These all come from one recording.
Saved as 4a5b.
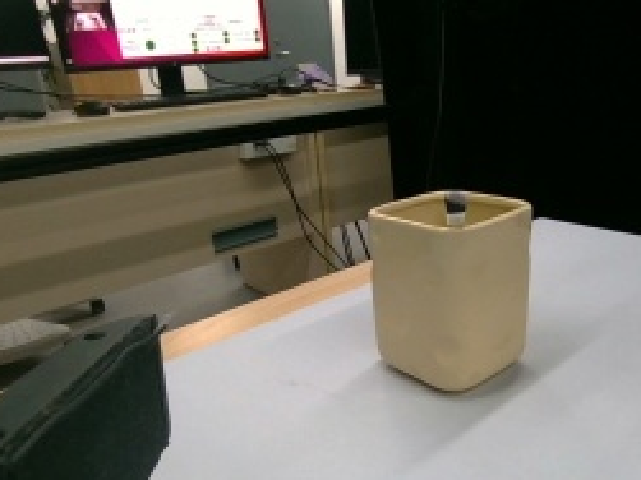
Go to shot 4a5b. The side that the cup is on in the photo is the right.
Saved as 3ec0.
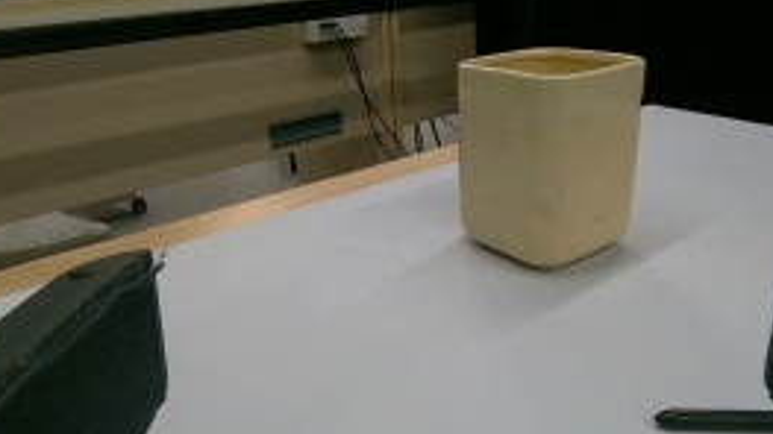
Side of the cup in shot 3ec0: right.
